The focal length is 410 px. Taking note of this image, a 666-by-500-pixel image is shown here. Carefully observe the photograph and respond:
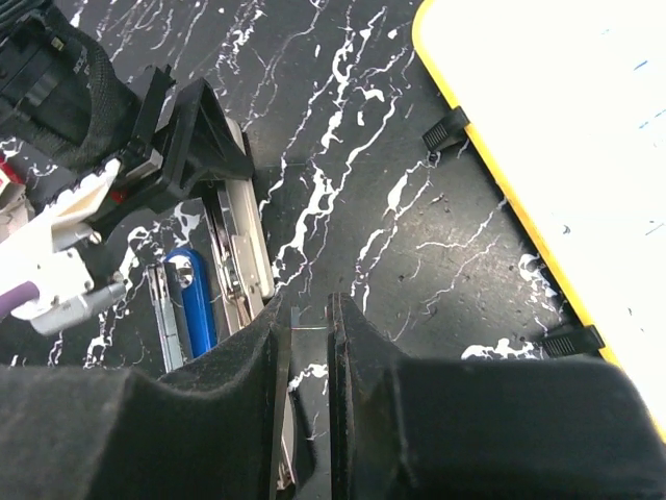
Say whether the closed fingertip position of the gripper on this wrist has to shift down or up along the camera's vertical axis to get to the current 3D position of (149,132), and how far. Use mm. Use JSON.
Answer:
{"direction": "up", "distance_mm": 79}

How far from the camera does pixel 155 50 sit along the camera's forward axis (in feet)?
1.208

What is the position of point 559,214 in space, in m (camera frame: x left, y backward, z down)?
(-0.128, -0.230, -0.023)

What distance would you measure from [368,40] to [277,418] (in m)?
0.301

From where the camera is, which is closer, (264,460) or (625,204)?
(264,460)

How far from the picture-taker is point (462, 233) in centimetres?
27.9

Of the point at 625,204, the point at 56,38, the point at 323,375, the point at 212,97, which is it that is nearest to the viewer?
the point at 56,38

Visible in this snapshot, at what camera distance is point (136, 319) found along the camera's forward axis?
348 mm

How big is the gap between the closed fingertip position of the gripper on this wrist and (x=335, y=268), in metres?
0.153

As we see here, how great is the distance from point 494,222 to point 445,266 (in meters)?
0.043

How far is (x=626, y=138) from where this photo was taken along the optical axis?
20.1cm

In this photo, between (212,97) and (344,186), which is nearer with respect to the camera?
(212,97)

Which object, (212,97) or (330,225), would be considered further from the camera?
(330,225)

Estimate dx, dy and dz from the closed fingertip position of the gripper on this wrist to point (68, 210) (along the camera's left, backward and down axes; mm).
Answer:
(123, -51, -38)

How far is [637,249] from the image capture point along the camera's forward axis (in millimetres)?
207

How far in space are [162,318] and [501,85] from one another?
27.8 cm

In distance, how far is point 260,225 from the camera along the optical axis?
319 millimetres

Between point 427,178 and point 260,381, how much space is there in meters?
0.244

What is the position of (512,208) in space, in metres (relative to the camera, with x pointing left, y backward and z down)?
(-0.119, -0.271, -0.030)

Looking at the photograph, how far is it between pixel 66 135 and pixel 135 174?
1.45 inches

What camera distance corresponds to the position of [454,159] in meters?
0.284

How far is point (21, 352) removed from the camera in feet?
1.256

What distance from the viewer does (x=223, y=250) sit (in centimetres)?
29.6

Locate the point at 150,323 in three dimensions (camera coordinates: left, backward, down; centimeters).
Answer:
(15.5, -34.4, 5.9)

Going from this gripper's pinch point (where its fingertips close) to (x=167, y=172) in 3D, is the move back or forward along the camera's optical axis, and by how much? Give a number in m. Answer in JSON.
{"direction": "forward", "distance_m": 0.057}

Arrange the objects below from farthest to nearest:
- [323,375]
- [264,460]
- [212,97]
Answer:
1. [323,375]
2. [212,97]
3. [264,460]

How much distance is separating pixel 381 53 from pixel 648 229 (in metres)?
0.212
